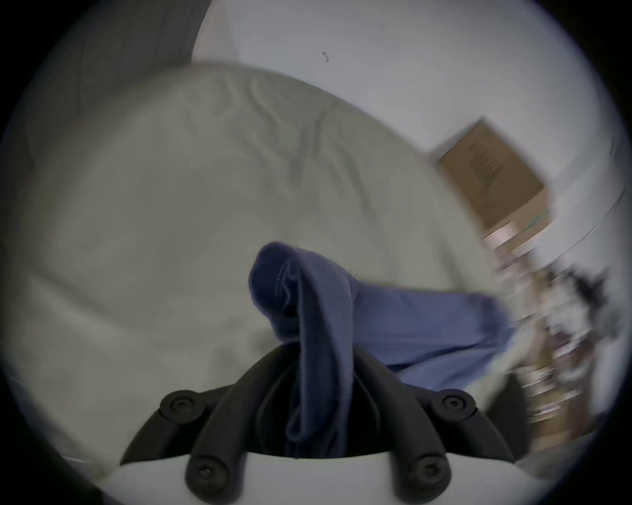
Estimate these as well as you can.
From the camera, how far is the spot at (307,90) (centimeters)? 63 centimeters
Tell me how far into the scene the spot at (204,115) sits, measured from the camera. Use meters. 0.26 meters
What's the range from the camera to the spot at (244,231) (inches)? 8 inches
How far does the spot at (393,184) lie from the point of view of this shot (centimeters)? 41 centimeters
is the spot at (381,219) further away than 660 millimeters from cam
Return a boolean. False
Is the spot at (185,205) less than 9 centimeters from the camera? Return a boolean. False
